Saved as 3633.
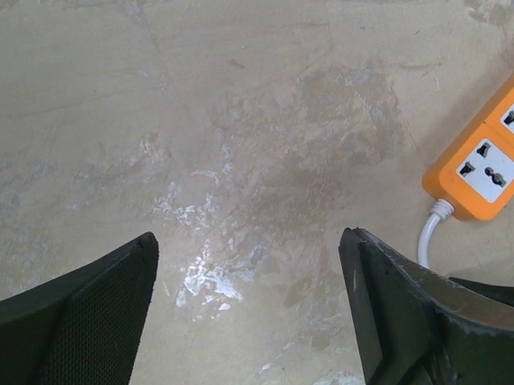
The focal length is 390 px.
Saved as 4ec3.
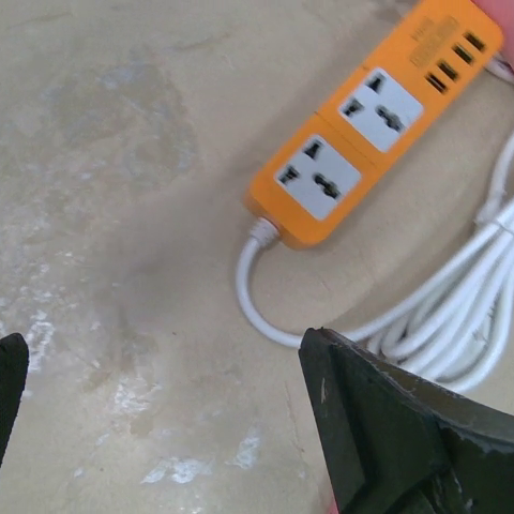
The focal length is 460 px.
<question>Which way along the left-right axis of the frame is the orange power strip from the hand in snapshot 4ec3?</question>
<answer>right</answer>
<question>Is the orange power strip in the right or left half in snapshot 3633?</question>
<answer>right</answer>
